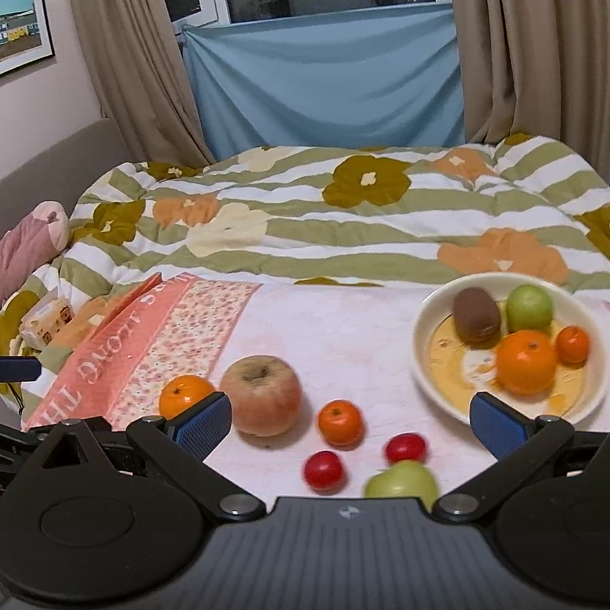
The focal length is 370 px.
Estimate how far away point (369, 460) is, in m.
0.29
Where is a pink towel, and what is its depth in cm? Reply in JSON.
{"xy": [342, 330], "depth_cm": 40.1}
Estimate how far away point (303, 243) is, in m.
0.87
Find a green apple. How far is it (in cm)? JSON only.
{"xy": [530, 308], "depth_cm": 32.6}
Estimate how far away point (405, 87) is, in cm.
129.0
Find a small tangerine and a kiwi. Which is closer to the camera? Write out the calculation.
Small tangerine: pixel (573, 343), depth ~ 30.2 cm
Kiwi: pixel (476, 315), depth ~ 34.1 cm
Compare the depths: 30.2 < 34.1
Closer to the camera: small tangerine
